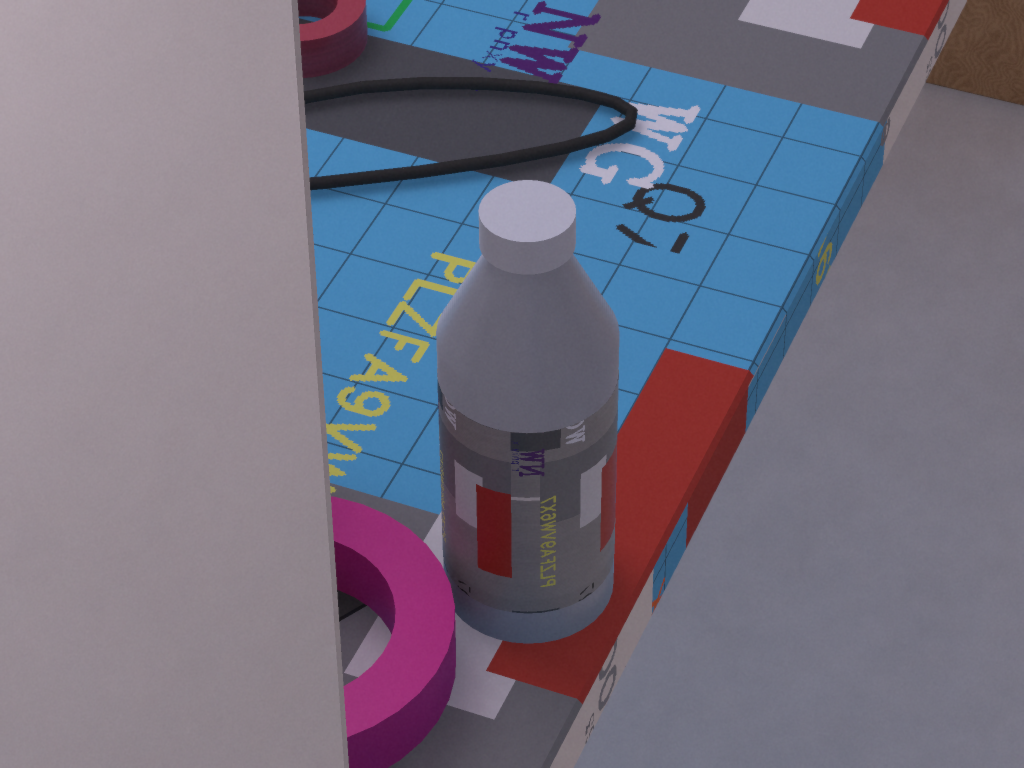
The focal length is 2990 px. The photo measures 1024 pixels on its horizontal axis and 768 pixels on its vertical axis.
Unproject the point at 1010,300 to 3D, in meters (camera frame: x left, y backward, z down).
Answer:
(-0.382, -2.294, -0.064)

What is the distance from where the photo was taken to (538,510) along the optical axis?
967mm

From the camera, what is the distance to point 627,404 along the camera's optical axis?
3.595ft

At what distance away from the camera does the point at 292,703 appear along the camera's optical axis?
2.505 feet

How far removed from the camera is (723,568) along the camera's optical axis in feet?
6.849

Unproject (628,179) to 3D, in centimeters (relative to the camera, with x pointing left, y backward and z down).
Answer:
(-4.6, -119.2, -8.2)

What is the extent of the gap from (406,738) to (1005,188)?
1.514 metres

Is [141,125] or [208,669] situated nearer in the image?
[141,125]

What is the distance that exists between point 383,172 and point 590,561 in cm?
25.0

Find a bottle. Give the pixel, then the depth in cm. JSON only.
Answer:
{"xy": [528, 425], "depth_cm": 94.1}

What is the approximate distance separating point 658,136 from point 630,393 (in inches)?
6.04

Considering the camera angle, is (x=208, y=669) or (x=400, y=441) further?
(x=400, y=441)

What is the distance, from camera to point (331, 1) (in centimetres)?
126.1

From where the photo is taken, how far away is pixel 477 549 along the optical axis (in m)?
0.986

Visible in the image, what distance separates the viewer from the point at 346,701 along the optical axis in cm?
95.7

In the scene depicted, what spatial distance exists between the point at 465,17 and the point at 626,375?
23.4 centimetres

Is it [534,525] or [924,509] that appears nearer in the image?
[534,525]

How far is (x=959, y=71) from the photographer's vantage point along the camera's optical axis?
2.471 m
